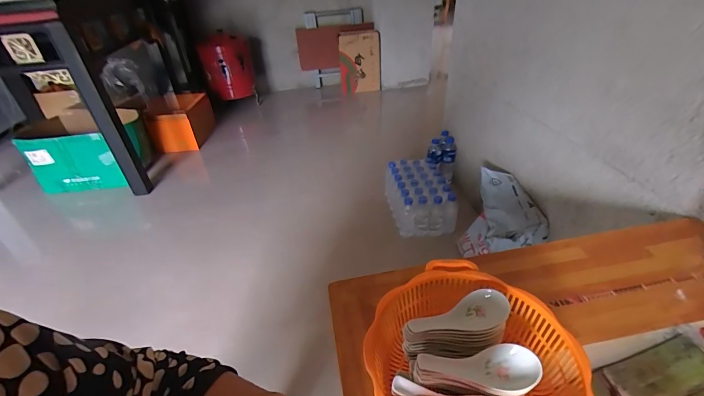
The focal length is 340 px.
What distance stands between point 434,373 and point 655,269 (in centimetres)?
43.6

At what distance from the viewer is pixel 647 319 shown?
0.455 metres

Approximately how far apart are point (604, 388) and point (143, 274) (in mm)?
2136

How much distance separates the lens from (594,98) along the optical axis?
0.820 meters

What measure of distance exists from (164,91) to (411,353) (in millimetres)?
2561

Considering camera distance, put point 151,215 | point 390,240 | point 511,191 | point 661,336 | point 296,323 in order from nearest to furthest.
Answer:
point 661,336 < point 511,191 < point 390,240 < point 296,323 < point 151,215

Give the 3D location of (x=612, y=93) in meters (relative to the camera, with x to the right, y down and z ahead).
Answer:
(0.587, -0.235, 0.758)

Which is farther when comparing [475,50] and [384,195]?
[384,195]

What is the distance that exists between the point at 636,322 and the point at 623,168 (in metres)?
0.433

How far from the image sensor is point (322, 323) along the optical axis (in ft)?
5.699

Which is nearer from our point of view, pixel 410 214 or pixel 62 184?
pixel 410 214

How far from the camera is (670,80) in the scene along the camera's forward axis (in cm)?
62.1

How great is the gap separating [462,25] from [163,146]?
1.832 meters

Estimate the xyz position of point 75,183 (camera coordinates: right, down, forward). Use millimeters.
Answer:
(-1469, -77, 1788)

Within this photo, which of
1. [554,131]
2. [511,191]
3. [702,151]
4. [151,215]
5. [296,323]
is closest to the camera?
[702,151]

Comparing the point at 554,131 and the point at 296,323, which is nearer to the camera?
the point at 554,131

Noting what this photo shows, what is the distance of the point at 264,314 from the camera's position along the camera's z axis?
181.5 centimetres

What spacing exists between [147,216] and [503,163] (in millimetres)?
1930

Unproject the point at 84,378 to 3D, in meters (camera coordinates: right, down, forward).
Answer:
(-0.188, 0.126, 0.235)

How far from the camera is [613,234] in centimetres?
59.6

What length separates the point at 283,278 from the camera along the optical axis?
6.015 feet

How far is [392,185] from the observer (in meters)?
1.470

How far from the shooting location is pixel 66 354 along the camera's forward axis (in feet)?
0.779
